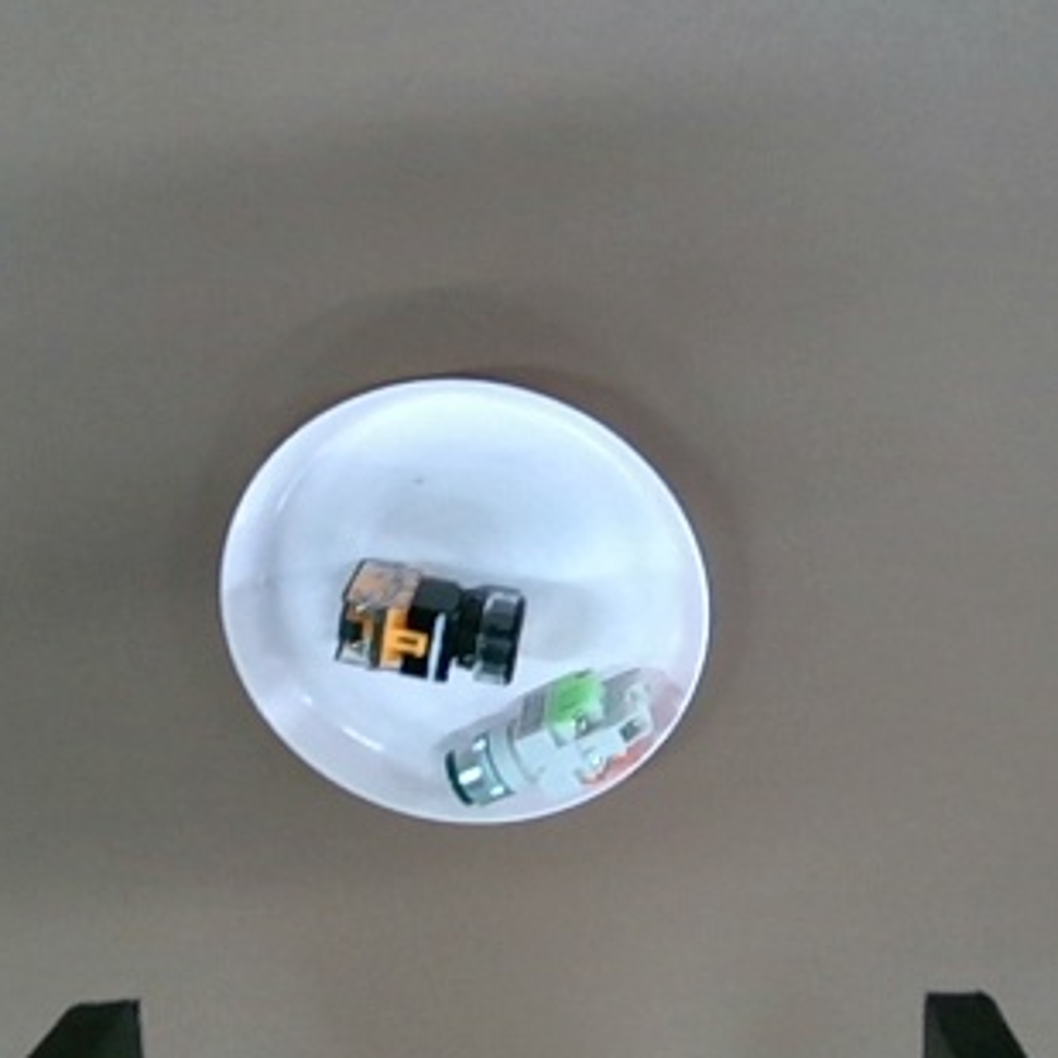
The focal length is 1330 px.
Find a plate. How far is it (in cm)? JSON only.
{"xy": [481, 484], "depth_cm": 49.6}
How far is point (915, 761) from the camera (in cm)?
53.8
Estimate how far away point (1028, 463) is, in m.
0.488
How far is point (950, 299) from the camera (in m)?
0.466
